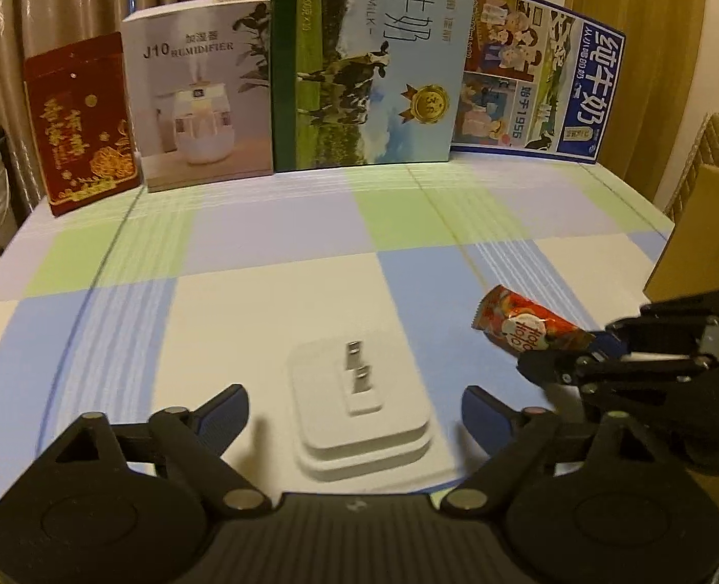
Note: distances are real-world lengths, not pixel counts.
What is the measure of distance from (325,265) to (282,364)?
3.51 inches

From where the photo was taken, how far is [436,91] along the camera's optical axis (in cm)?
35.9

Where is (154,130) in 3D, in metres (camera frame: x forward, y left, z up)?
(0.297, 0.190, 0.152)

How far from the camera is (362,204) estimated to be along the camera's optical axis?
1.095 ft

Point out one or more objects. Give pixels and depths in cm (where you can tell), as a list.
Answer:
- humidifier box (202,91): 29.0 cm
- snack packet (525,325): 19.9 cm
- blue milk box (535,75): 39.7 cm
- red box (82,121): 26.6 cm
- white plug adapter (360,408): 15.3 cm
- cardboard box (713,239)

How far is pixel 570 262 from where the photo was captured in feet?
0.962

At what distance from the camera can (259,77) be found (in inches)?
11.81

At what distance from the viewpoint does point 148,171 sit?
1.055 feet

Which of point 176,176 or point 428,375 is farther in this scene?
point 176,176

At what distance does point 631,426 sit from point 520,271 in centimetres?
21.7

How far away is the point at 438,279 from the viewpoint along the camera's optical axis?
0.264 m

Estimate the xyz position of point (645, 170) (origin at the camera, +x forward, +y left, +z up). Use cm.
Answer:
(70.5, -69.6, 29.8)

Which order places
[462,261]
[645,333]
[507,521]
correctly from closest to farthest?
1. [507,521]
2. [645,333]
3. [462,261]

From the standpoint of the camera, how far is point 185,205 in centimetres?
32.1

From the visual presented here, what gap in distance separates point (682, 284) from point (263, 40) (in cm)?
40.9

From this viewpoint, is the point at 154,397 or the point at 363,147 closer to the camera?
the point at 154,397

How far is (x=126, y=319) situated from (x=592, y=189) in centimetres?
52.6

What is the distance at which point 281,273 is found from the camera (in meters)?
0.259
